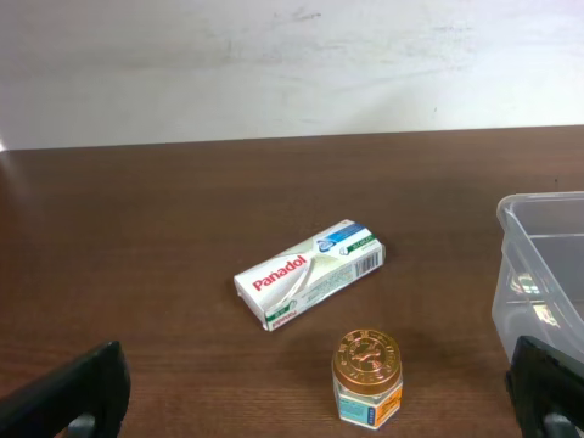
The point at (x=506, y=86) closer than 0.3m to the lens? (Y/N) N
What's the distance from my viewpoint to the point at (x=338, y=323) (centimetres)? Along the camera's viewing axis, the point at (x=338, y=323) is 31.1cm out.
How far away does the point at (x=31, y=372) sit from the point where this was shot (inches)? From the lens, the point at (x=31, y=372) is about 12.0in away.
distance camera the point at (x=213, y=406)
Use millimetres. The distance from the camera to the point at (x=213, y=406) is 264mm.
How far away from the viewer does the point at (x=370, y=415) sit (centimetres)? The camera sees the point at (x=370, y=415) at a depth of 22.7cm.
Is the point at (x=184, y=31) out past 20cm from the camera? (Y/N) Y
